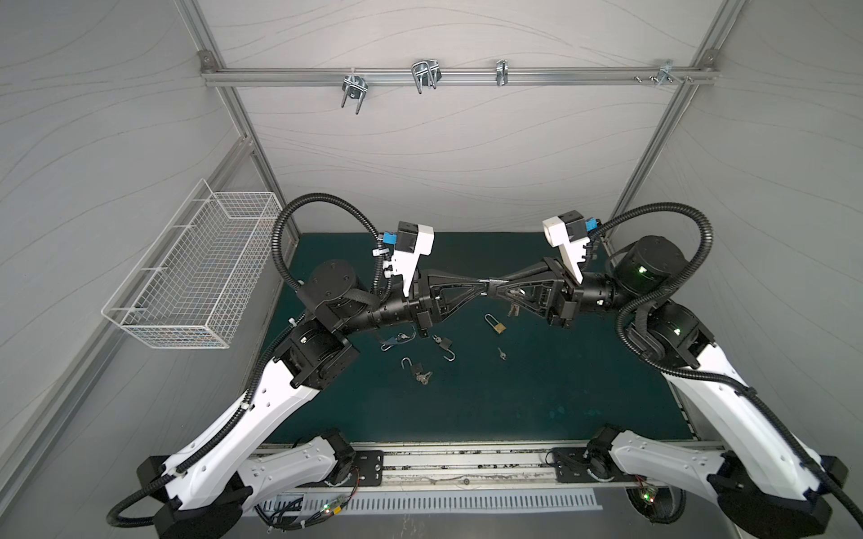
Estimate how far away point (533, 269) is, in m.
0.464
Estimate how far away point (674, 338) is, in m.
0.418
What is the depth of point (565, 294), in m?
0.416
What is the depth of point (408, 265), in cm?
42.3
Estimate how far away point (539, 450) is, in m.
0.792
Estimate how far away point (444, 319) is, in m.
0.462
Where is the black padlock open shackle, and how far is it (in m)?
(446, 342), 0.950 m
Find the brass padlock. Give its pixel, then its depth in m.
(499, 328), 0.980 m
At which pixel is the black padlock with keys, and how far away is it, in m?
(424, 377), 0.885 m
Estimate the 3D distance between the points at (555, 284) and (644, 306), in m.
0.110
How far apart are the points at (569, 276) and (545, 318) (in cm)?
6.7
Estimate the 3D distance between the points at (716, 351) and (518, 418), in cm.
51.9
